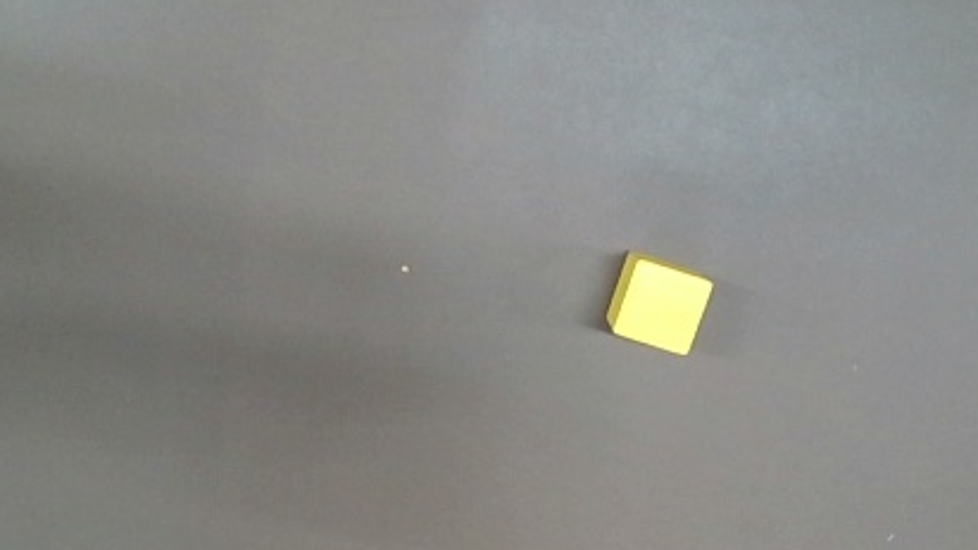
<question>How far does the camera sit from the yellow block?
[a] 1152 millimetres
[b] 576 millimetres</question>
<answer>b</answer>
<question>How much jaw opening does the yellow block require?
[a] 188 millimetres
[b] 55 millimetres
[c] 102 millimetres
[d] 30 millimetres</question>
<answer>b</answer>
